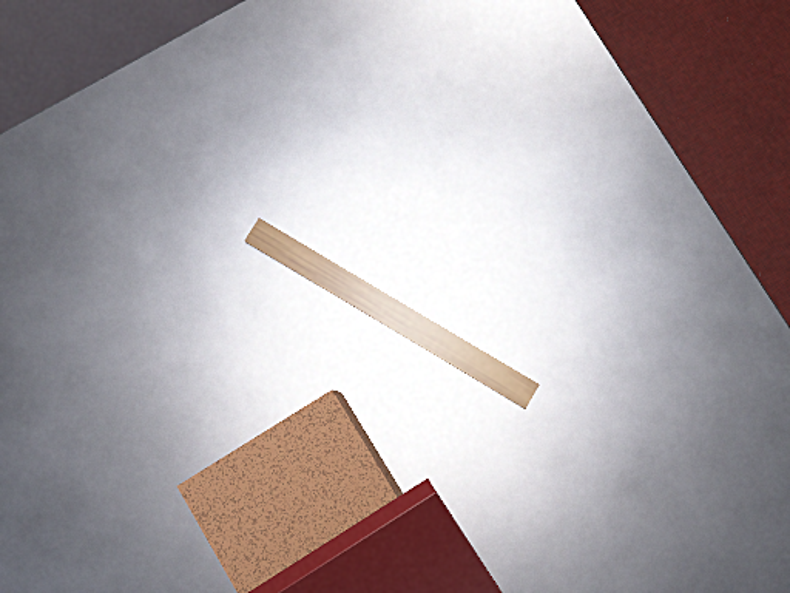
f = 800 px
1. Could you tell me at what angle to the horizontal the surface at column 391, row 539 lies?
46 degrees
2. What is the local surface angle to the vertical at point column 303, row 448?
90 degrees
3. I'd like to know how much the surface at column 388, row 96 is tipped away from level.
0 degrees
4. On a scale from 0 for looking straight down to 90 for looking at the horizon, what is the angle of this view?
8 degrees
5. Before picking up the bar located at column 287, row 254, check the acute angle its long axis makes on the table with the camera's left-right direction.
31 degrees
